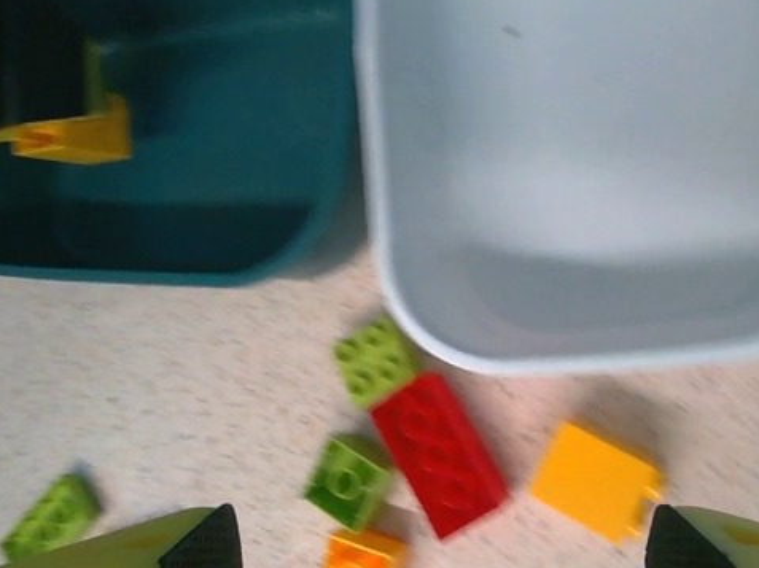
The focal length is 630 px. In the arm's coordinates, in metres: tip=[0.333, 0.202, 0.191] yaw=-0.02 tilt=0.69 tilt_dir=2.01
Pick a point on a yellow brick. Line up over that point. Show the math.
Yellow brick: at (592, 479)
Where the gripper would land: (582, 455)
Offset right in the image: about 0.003 m
Offset up in the image: about -0.009 m
Image right, in the arm's axes = (cos(yaw), sin(yaw)) = (cos(-0.02), sin(-0.02)) = (1.000, -0.020)
Image up, in the arm's axes = (-sin(yaw), cos(yaw)) = (0.020, 1.000)
Move = offset right * image right + offset up * image up = 0.003 * (1.000, -0.020) + (-0.009) * (0.020, 1.000) = (0.003, -0.009) m
Goal = tip + move = (0.333, 0.202) + (0.003, -0.009) = (0.336, 0.193) m
Length of the move = sqrt(0.003^2 + (-0.009)^2) = 0.009 m
Lined up to begin with (within 0.02 m)? 0.009 < 0.02, so yes
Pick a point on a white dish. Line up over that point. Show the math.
White dish: at (630, 137)
Where the gripper would land: (582, 455)
Offset right in the image: about 0.023 m
Offset up in the image: about 0.129 m
Image right, in the arm's axes = (cos(yaw), sin(yaw)) = (cos(-0.02), sin(-0.02)) = (1.000, -0.020)
Image up, in the arm's axes = (-sin(yaw), cos(yaw)) = (0.020, 1.000)
Move = offset right * image right + offset up * image up = 0.023 * (1.000, -0.020) + 0.129 * (0.020, 1.000) = (0.026, 0.129) m
Goal = tip + move = (0.333, 0.202) + (0.026, 0.129) = (0.359, 0.331) m
Length of the move = sqrt(0.026^2 + 0.129^2) = 0.132 m
Lined up to begin with (within 0.02 m)? 0.132 >= 0.02, so no
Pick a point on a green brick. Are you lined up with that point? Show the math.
Green brick: at (347, 487)
Where the gripper would land: (582, 455)
Offset right in the image: about -0.105 m
Offset up in the image: about -0.017 m
Image right, in the arm's axes = (cos(yaw), sin(yaw)) = (cos(-0.02), sin(-0.02)) = (1.000, -0.020)
Image up, in the arm's axes = (-sin(yaw), cos(yaw)) = (0.020, 1.000)
Move = offset right * image right + offset up * image up = -0.105 * (1.000, -0.020) + (-0.017) * (0.020, 1.000) = (-0.105, -0.015) m
Goal = tip + move = (0.333, 0.202) + (-0.105, -0.015) = (0.228, 0.187) m
Length of the move = sqrt((-0.105)^2 + (-0.015)^2) = 0.106 m
Lined up (within 0.02 m)? 0.106 >= 0.02, so no
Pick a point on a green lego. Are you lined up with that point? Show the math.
Green lego: at (66, 514)
Where the gripper would land: (582, 455)
Offset right in the image: about -0.287 m
Offset up in the image: about -0.041 m
Image right, in the arm's axes = (cos(yaw), sin(yaw)) = (cos(-0.02), sin(-0.02)) = (1.000, -0.020)
Image up, in the arm's axes = (-sin(yaw), cos(yaw)) = (0.020, 1.000)
Move = offset right * image right + offset up * image up = -0.287 * (1.000, -0.020) + (-0.041) * (0.020, 1.000) = (-0.288, -0.035) m
Goal = tip + move = (0.333, 0.202) + (-0.288, -0.035) = (0.045, 0.167) m
Length of the move = sqrt((-0.288)^2 + (-0.035)^2) = 0.290 m
Lined up (within 0.02 m)? 0.290 >= 0.02, so no
